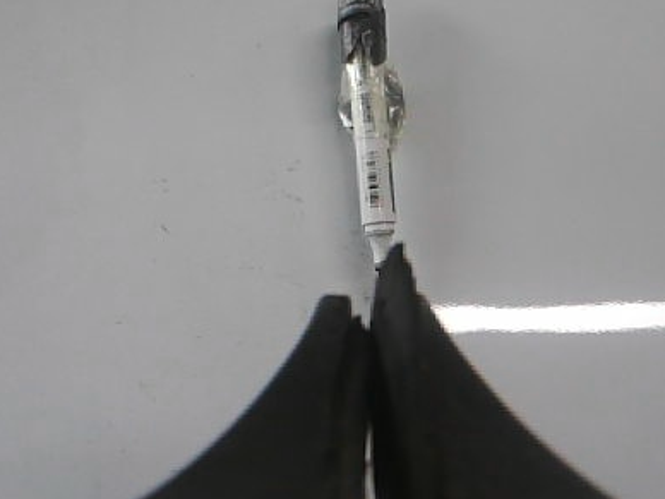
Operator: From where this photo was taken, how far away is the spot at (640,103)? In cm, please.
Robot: 37.4cm
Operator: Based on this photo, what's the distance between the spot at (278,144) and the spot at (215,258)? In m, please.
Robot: 0.058m
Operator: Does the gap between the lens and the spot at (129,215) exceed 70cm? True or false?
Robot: False
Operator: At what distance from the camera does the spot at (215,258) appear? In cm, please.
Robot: 37.2cm
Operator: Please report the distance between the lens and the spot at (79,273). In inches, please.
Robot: 14.7in
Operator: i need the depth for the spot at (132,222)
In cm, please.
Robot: 37.6cm
